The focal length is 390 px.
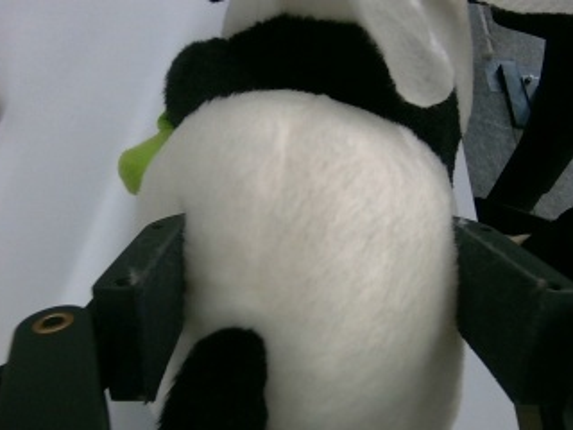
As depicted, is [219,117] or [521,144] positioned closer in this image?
[219,117]

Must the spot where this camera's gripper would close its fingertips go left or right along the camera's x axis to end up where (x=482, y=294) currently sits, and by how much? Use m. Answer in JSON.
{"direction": "right", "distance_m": 0.034}

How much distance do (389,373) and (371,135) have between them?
61 millimetres

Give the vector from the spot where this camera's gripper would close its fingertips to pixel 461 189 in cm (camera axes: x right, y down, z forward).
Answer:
(10.6, -2.4, 14.1)

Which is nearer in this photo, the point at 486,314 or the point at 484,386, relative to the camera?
the point at 486,314

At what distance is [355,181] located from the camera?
0.326 feet

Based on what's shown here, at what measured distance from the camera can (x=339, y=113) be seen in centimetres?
11.0

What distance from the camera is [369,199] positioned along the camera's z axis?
0.279 ft

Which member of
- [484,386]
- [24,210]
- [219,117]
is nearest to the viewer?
[219,117]

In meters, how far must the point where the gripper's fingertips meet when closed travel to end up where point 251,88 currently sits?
0.05

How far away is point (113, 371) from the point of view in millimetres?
69

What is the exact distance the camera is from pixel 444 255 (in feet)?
0.29

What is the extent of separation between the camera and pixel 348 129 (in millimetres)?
107

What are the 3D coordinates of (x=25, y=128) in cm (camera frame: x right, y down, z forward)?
(-17.6, -5.9, 25.9)

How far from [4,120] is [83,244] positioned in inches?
4.67

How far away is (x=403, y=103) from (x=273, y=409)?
0.291ft

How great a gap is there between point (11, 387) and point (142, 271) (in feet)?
0.09

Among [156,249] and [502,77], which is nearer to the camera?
[156,249]

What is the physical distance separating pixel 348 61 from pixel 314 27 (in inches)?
0.64

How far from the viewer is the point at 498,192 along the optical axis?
1.680 feet

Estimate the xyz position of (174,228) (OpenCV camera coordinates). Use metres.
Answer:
(-0.026, 0.003, 0.090)

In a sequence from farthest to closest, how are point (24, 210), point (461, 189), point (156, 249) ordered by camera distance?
point (461, 189) → point (24, 210) → point (156, 249)

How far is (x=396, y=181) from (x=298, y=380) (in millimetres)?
57

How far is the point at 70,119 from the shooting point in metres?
0.27

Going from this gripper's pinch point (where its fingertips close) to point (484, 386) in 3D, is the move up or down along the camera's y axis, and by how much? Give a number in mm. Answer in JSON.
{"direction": "down", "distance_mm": 79}

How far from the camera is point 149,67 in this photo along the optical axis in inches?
11.60

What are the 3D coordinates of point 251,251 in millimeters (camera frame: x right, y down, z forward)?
(-8, 8, 85)
